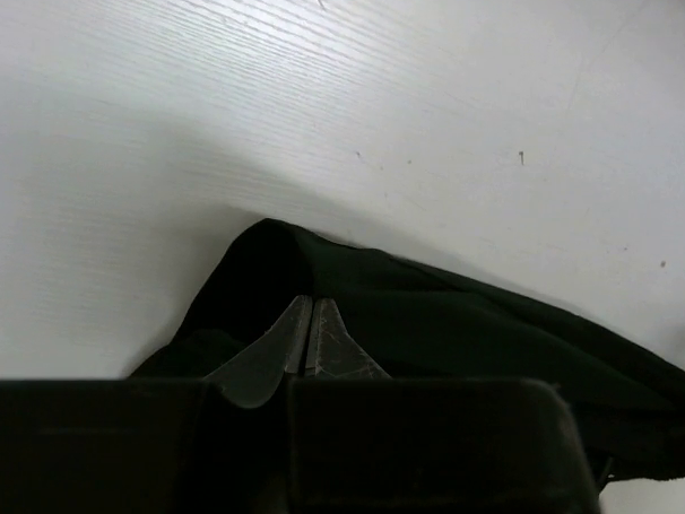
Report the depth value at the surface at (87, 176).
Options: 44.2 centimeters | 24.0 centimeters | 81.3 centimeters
24.0 centimeters
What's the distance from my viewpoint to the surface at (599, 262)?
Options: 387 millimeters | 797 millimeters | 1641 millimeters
387 millimeters
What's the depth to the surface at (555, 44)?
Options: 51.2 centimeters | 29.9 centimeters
29.9 centimeters
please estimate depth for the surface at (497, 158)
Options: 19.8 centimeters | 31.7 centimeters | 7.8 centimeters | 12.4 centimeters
31.7 centimeters
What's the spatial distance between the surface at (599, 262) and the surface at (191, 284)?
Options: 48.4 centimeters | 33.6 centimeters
33.6 centimeters
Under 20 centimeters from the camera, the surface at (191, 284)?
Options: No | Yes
No
